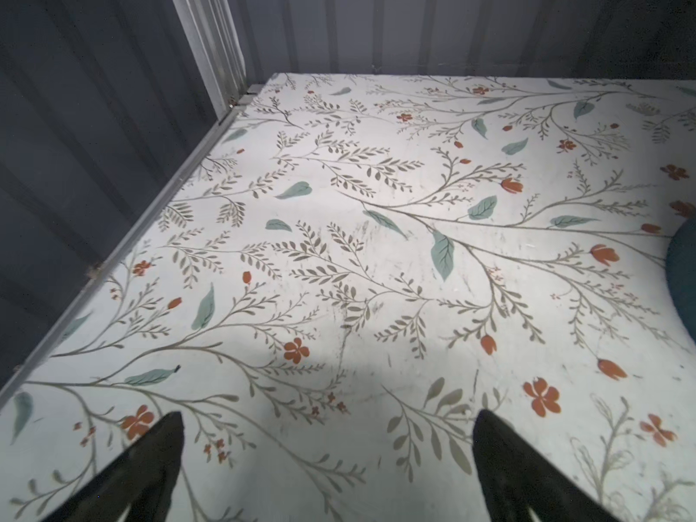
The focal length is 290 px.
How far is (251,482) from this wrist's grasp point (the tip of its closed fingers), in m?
0.072

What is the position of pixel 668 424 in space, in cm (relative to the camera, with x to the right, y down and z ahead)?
(14.5, 7.0, 14.4)

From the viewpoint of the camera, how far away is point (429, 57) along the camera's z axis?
36.7 cm

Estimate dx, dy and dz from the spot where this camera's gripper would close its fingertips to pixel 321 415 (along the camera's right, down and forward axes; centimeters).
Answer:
(-0.6, 2.3, 5.6)

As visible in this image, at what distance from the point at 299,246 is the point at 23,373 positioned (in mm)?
245

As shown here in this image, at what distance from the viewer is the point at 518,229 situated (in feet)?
0.706

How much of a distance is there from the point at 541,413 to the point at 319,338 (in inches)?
4.54

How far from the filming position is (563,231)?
212 millimetres

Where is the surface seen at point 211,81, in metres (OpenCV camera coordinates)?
(-0.191, -0.232, 0.393)

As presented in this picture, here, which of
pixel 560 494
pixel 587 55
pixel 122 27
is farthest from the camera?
pixel 587 55

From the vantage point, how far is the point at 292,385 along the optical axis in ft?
0.520

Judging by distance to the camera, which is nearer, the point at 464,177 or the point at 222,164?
the point at 464,177

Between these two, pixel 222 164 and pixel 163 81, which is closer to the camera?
pixel 222 164

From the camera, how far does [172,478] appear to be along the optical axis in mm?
84

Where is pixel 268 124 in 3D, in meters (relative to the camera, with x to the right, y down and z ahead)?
(-0.089, -0.141, 0.317)

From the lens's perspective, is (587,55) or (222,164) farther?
(587,55)

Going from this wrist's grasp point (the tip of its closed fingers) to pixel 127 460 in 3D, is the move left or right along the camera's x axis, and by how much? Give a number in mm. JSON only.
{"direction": "left", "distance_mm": 47}

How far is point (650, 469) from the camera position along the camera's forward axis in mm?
135

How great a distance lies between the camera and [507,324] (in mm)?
175

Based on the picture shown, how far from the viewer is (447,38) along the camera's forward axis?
35.0 cm

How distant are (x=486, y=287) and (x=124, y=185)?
0.349 meters

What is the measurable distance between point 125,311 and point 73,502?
16.2 centimetres

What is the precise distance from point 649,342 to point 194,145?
46.6cm

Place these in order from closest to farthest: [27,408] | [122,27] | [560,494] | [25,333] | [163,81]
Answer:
[560,494]
[27,408]
[25,333]
[122,27]
[163,81]

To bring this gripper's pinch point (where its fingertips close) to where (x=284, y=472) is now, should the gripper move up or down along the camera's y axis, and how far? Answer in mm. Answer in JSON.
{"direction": "down", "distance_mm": 42}

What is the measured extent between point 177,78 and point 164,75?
20 mm

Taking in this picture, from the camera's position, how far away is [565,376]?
0.516 ft
